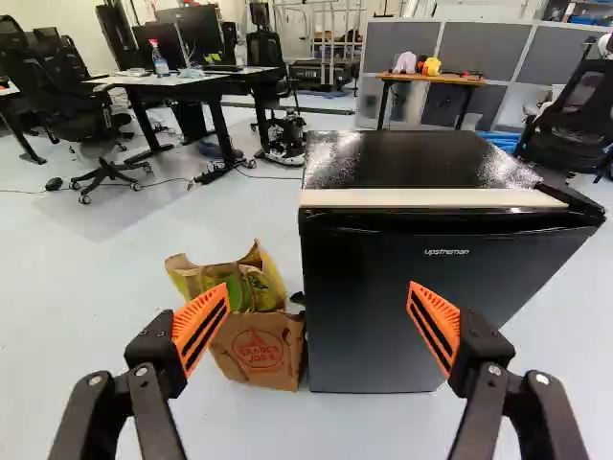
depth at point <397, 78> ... 223 cm
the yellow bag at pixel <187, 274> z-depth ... 92 cm
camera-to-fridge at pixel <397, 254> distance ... 36 cm
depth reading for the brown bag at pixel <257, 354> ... 77 cm
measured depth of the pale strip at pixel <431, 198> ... 35 cm
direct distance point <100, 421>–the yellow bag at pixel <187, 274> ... 94 cm
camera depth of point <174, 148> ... 269 cm
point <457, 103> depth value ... 255 cm
